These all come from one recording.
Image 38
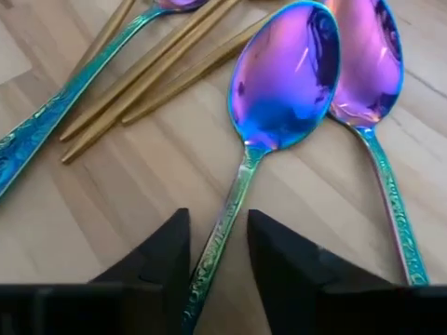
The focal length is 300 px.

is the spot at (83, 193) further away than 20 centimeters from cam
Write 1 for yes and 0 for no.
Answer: 0
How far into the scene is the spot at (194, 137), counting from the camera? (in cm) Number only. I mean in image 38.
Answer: 12.6
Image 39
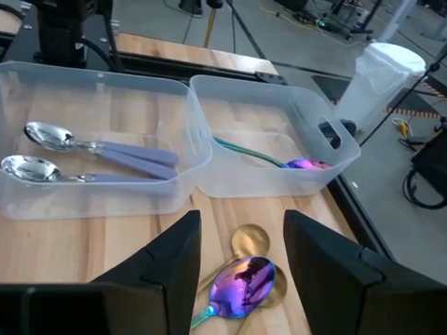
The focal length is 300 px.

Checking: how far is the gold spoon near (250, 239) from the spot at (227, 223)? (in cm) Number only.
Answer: 3.5
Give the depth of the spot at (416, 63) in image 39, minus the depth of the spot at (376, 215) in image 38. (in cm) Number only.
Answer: 172.6
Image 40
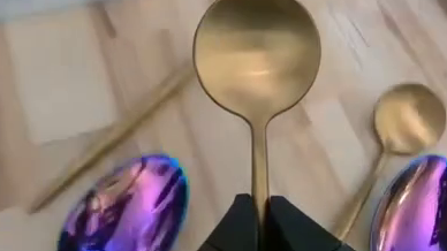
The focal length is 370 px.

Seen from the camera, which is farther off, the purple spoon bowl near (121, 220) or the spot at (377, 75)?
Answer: spot at (377, 75)
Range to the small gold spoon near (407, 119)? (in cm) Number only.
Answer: 20.6
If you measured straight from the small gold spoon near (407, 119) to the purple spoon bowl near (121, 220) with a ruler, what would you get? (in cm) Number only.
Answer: 16.2
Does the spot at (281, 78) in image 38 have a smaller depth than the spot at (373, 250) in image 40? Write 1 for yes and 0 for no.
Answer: 1
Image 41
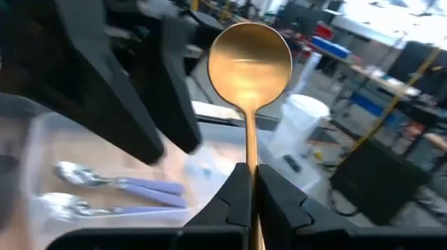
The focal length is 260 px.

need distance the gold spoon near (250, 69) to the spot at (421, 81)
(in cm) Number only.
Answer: 296.0
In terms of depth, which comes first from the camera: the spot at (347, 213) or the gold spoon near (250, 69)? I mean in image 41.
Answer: gold spoon near (250, 69)
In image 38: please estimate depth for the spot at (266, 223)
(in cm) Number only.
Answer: 9.4
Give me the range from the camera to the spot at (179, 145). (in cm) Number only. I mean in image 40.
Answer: 18.6
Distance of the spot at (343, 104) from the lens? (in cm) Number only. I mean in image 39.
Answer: 217.8
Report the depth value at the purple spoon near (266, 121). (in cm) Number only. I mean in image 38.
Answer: 12.1
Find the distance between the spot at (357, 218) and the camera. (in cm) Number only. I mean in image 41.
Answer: 200.7
